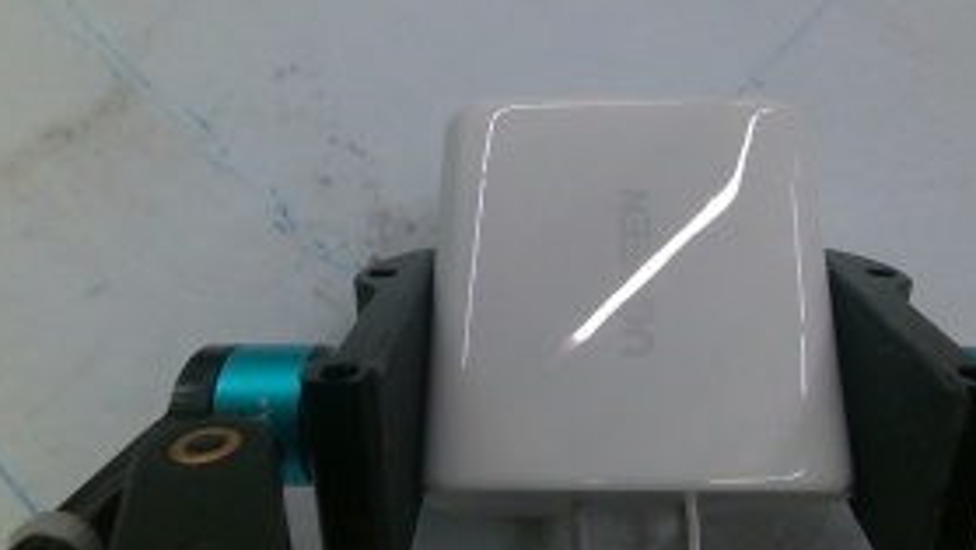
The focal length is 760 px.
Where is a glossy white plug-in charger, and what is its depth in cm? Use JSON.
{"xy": [634, 373], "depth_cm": 7.4}
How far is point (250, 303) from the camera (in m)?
0.117
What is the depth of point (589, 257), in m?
0.078
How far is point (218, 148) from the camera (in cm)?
12.6
